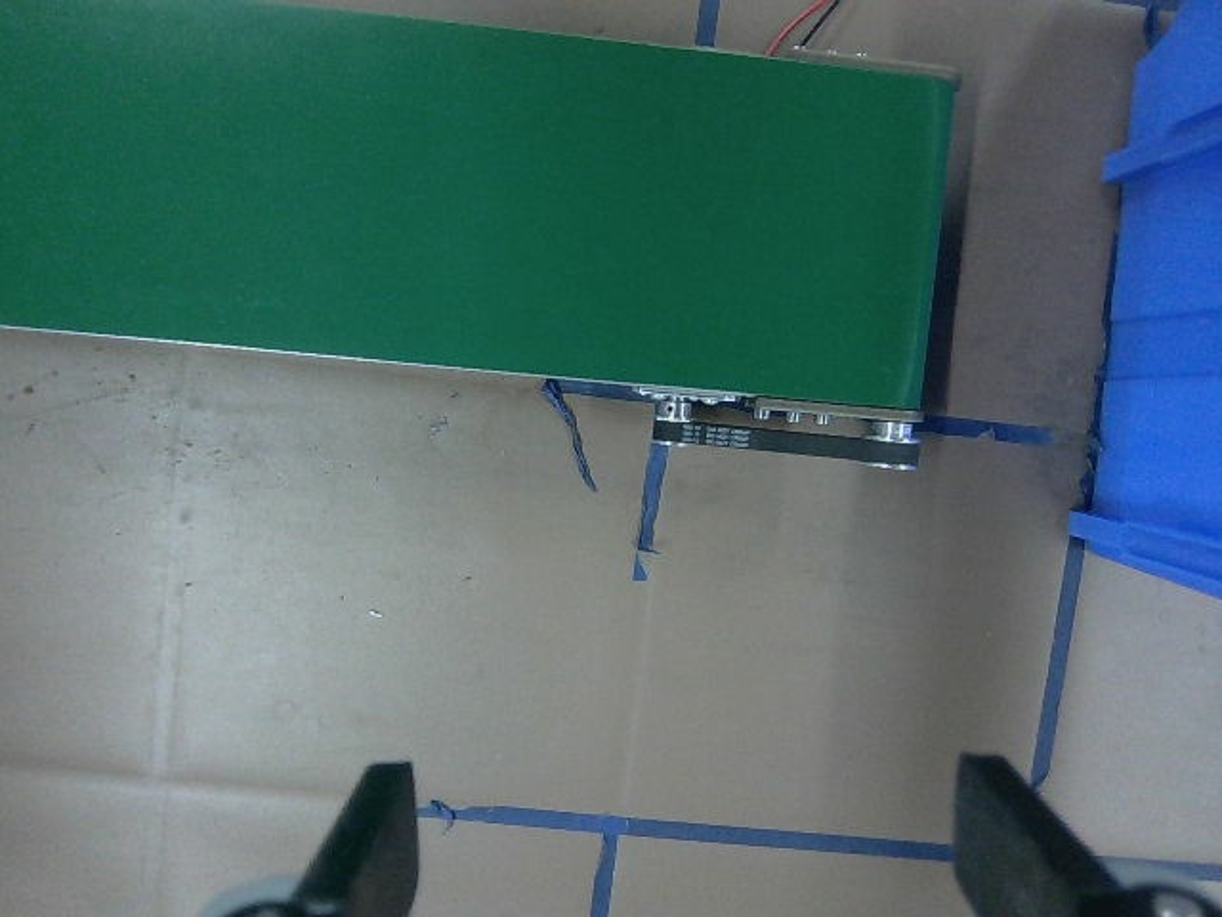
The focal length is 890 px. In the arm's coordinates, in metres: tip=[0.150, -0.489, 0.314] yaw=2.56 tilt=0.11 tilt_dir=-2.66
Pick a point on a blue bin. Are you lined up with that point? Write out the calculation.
Blue bin: at (1152, 520)
Going straight down, the gripper lands at: (608, 556)
Offset right in the image ≈ 0.261 m
Offset up in the image ≈ 0.018 m
Image right, in the arm's axes = (cos(yaw), sin(yaw)) = (cos(2.56), sin(2.56)) = (-0.836, 0.549)
Image up, in the arm's axes = (-sin(yaw), cos(yaw)) = (-0.549, -0.836)
Move = offset right × image right + offset up × image up = 0.261 × (-0.836, 0.549) + 0.018 × (-0.549, -0.836) = (-0.228, 0.128) m
New position = tip + move = (0.150, -0.489) + (-0.228, 0.128) = (-0.078, -0.361) m
Distance to move = √((-0.228)² + 0.128²) = 0.261 m
Lined up (within 0.02 m)? 0.261 ≥ 0.02, so no
